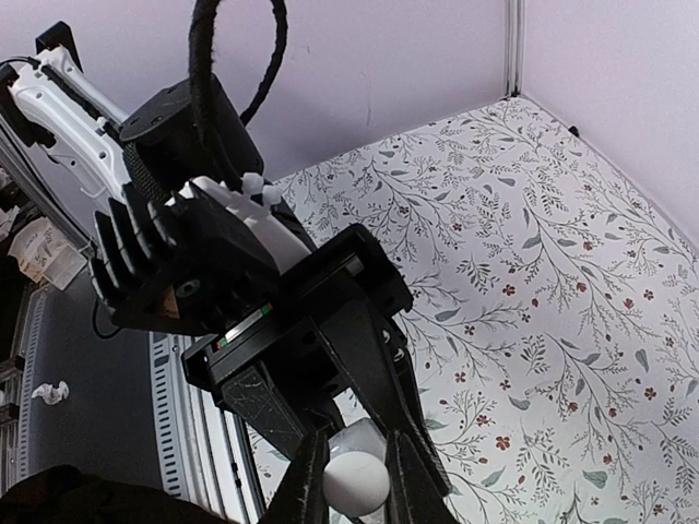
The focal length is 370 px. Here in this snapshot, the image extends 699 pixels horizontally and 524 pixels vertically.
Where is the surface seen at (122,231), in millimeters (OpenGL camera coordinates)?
(-49, 6, -70)

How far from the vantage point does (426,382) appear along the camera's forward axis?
0.414m

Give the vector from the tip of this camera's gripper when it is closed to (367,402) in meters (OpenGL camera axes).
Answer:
(0.004, 0.005, -0.025)

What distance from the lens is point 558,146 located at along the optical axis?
0.600 meters

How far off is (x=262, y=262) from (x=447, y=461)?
0.359 metres

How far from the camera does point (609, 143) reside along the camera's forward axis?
555 millimetres

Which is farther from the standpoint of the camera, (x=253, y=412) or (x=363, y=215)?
(x=363, y=215)

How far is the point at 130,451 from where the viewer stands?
41.9 cm

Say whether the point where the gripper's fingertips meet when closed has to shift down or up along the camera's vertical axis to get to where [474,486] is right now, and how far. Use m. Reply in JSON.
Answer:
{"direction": "down", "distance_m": 0.188}

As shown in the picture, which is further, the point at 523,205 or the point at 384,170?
the point at 384,170

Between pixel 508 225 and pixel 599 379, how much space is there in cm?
25.9

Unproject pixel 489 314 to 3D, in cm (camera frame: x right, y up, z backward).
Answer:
(17.6, -6.9, -44.6)

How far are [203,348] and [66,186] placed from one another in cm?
68.3

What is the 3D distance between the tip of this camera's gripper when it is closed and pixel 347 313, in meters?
0.049

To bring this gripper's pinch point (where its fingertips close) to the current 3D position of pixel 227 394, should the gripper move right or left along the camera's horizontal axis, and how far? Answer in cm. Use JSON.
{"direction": "left", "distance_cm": 4.8}

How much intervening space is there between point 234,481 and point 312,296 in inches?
14.61

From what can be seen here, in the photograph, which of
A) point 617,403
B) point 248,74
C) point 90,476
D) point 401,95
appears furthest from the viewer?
point 401,95

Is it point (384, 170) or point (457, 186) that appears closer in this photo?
point (457, 186)

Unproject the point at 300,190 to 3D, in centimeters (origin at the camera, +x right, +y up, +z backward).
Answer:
(-9.0, 12.5, -65.9)

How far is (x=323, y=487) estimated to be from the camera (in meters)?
0.066

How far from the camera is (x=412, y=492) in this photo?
0.204 feet

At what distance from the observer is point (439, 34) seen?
2.058ft

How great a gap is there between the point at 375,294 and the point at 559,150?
2.031 feet

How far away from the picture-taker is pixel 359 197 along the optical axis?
619 mm

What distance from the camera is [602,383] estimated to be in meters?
0.357

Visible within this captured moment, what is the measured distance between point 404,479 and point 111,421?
576 mm

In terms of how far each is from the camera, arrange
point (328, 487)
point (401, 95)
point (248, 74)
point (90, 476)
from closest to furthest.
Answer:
point (328, 487)
point (90, 476)
point (248, 74)
point (401, 95)
